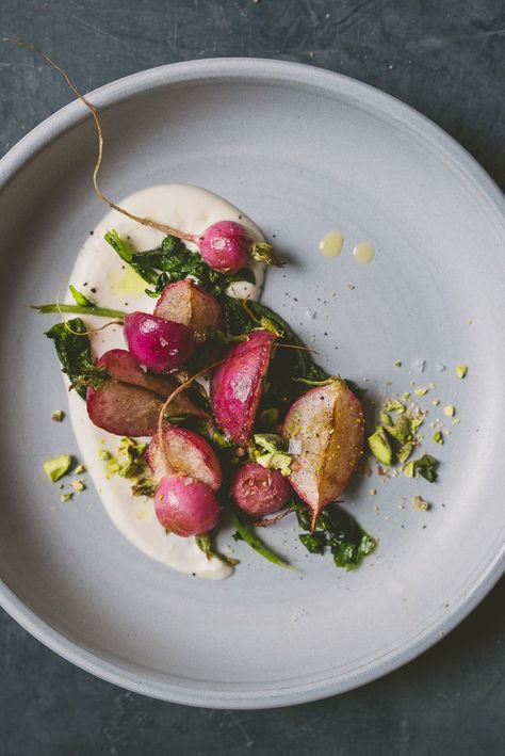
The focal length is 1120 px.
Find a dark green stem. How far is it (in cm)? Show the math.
Location: (80, 310)
Endpoints: (31, 306), (127, 314)
Size in pixels = √((127 - 31)² + (314 - 306)²) = 96 px
Real size ≈ 3.5 cm
Distance from the camera = focal length · real size / size in pixels = 1120 · 3.5 / 96 = 40.8 cm
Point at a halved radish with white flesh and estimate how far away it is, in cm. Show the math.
Location: (324, 443)
Endpoints: (312, 527), (332, 381)
Size in pixels = √((332 - 312)² + (527 - 381)²) = 147 px
Real size ≈ 5.2 cm
Distance from the camera = focal length · real size / size in pixels = 1120 · 5.2 / 147 = 39.6 cm
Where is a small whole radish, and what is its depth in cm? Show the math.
Location: (232, 247)
Endpoints: (197, 240), (280, 263)
Size in pixels = √((280 - 197)² + (263 - 240)²) = 86 px
Real size ≈ 3.0 cm
Distance from the camera = focal length · real size / size in pixels = 1120 · 3.0 / 86 = 39.1 cm
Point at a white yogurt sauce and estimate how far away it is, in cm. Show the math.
Location: (131, 300)
Endpoints: (137, 546), (150, 188)
Size in pixels = √((150 - 137)² + (546 - 188)²) = 358 px
Real size ≈ 13.1 cm
Distance from the camera = focal length · real size / size in pixels = 1120 · 13.1 / 358 = 41.0 cm
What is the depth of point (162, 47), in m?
0.414
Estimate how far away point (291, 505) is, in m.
0.404
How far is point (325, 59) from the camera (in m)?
0.413
